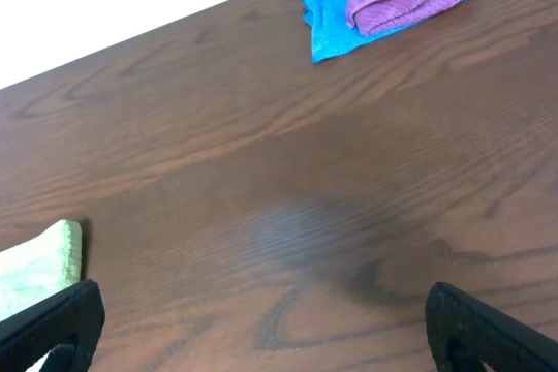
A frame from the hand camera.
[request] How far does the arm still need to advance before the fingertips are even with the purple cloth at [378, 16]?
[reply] 41.2 cm.
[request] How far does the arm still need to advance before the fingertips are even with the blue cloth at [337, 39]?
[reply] 41.9 cm.
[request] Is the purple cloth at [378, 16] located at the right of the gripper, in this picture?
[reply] Yes
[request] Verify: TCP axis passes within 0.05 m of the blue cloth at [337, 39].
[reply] No
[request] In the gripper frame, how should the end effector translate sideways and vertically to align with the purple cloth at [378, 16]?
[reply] 15.1 cm right, 9.1 cm up.
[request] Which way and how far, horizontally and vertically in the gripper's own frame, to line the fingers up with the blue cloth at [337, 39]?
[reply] 10.2 cm right, 6.2 cm up.
